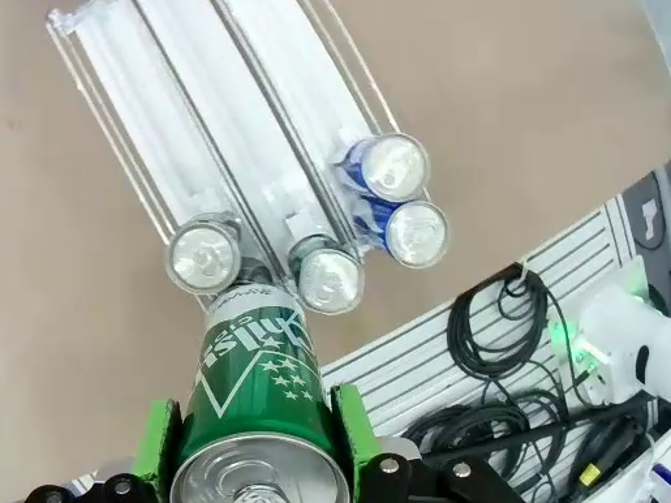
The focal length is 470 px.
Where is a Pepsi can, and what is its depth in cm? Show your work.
Location: (383, 167)
Edge pixels: (377, 198), (392, 133)
Apparent size = √((392 - 377)² + (198 - 133)²) = 67 px
True size ≈ 5.0 cm
Depth = focal length · true size / apparent size = 470 · 5.0 / 67 = 35.1 cm
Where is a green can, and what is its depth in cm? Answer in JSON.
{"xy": [259, 489], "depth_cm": 11.2}
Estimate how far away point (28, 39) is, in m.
0.430
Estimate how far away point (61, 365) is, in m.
0.511
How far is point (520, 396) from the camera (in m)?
0.686
